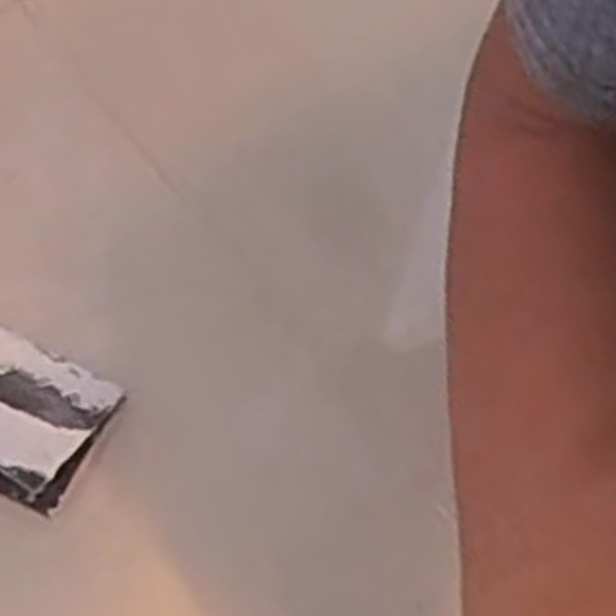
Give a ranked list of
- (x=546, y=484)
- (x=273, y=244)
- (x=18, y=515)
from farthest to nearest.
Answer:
(x=273, y=244) → (x=18, y=515) → (x=546, y=484)

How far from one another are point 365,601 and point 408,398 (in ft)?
0.29

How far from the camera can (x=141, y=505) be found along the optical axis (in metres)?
0.48

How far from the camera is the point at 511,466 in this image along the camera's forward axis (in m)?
0.36

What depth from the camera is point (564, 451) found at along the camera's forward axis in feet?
1.14

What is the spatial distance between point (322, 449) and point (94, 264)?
0.432 ft

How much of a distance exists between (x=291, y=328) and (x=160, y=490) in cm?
9.2

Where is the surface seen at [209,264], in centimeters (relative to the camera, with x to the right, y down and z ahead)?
(-4.5, -2.0, 53.8)

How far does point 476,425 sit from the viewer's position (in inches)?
14.58

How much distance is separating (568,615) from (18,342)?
10.25 inches

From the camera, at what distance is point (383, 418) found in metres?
0.50

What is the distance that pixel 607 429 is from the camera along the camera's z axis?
13.74 inches

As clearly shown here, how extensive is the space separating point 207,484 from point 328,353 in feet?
0.26

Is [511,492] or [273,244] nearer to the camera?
[511,492]

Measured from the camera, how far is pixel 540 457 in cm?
35.1

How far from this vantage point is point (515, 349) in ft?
1.18

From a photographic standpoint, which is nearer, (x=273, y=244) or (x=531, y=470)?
(x=531, y=470)

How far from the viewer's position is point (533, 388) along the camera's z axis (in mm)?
355

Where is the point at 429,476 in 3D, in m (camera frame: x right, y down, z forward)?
(0.049, 0.069, 0.491)

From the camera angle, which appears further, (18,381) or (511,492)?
(18,381)

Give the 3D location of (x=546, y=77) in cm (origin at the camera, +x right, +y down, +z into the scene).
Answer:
(6.7, -6.5, 33.9)

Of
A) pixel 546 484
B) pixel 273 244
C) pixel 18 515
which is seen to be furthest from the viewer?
pixel 273 244
